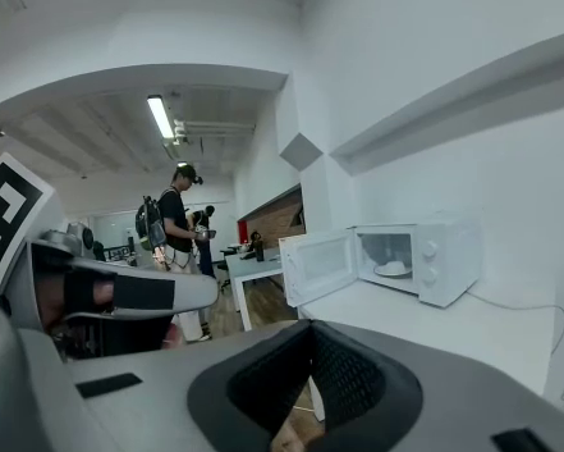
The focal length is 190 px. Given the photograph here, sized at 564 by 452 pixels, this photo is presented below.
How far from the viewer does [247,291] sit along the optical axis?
329.1cm

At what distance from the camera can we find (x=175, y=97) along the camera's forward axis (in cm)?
249.2

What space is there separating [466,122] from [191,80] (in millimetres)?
1696

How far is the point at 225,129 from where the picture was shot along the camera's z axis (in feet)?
10.97

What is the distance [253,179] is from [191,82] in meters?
2.25

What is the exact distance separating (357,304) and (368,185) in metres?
0.75

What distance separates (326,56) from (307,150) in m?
0.67

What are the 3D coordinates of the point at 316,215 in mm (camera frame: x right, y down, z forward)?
(243, -73, 1356)

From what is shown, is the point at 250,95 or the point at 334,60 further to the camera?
the point at 250,95

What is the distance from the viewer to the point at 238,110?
307.5cm

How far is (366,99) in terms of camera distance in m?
0.78

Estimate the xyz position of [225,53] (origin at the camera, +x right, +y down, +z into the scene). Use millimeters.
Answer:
(-444, -1193, 1091)

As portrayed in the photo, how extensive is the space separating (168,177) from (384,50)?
19.968 ft

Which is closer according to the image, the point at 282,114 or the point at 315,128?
the point at 315,128

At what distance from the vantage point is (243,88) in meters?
2.56

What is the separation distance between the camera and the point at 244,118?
10.818ft

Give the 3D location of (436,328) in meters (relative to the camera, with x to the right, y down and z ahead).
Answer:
(0.367, 0.258, 0.347)

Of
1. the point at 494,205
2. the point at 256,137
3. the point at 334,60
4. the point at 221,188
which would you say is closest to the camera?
the point at 494,205

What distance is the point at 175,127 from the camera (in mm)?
2949

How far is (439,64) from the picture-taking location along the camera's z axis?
41.1 centimetres

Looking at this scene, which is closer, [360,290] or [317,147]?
[360,290]

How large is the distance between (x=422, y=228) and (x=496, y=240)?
35.7 cm

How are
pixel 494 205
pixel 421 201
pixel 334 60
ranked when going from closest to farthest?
pixel 494 205
pixel 421 201
pixel 334 60
